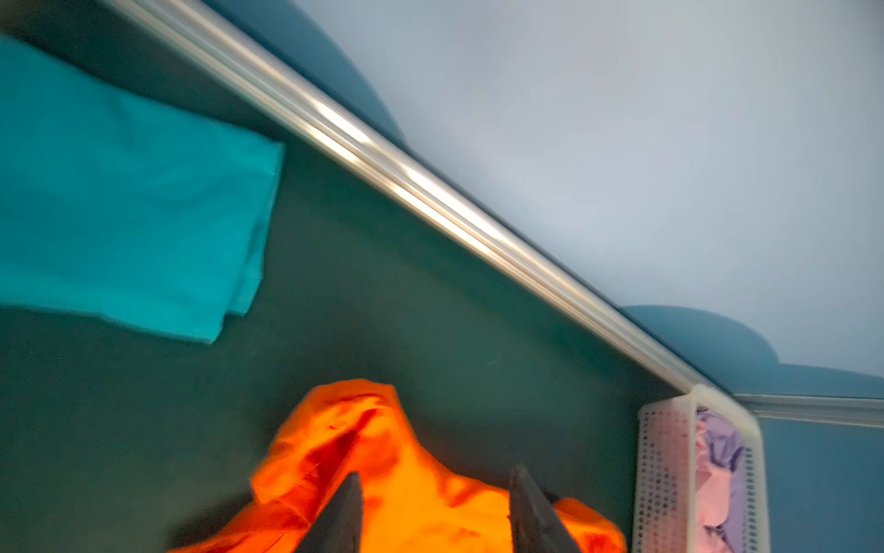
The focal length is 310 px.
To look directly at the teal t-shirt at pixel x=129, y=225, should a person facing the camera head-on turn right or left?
Right.
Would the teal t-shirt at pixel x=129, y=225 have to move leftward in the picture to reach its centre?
No.
